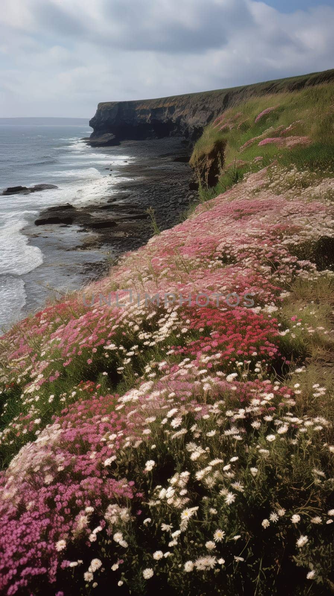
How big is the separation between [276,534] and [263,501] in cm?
20

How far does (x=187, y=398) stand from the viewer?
11.5 ft

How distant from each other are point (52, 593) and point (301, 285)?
5106 mm

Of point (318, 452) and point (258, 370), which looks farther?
point (258, 370)

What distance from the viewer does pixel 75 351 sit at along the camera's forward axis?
557 cm

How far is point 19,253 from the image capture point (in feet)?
57.1

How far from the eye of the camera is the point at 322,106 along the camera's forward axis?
47.9 ft

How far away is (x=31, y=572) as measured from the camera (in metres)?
2.36

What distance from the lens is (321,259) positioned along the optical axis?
6.73 metres

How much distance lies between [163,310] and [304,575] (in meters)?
3.81

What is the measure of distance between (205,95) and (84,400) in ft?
232

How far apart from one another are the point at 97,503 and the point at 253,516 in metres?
1.21

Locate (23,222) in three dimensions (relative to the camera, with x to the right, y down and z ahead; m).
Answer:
(-9.30, -4.87, 22.80)

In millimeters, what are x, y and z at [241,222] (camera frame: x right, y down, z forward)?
(1794, -1834, 8508)

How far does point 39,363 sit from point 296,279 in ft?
15.2

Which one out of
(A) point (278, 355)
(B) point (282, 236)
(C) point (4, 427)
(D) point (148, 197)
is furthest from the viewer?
(D) point (148, 197)

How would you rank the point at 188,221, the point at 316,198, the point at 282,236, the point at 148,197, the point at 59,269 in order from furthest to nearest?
1. the point at 148,197
2. the point at 59,269
3. the point at 188,221
4. the point at 316,198
5. the point at 282,236

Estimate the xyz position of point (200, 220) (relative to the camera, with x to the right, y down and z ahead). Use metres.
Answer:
(0.95, -2.17, 9.88)

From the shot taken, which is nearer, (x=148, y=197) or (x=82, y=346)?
(x=82, y=346)

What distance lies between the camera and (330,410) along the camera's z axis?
10.3 feet

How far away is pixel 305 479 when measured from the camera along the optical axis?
257 centimetres

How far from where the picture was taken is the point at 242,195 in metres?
11.3

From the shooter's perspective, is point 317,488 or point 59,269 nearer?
point 317,488
